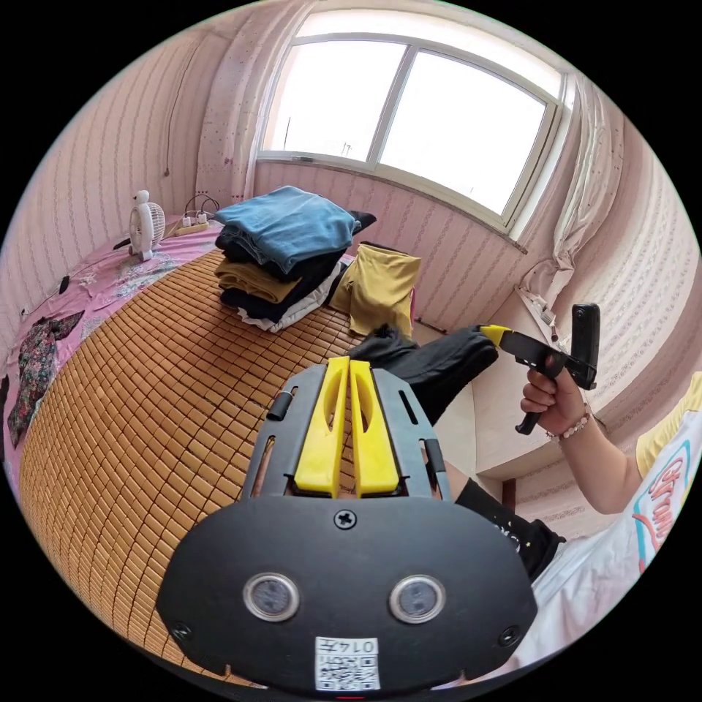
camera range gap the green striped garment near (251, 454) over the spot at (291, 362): no green striped garment visible
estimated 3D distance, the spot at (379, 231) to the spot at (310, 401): 132.8 centimetres
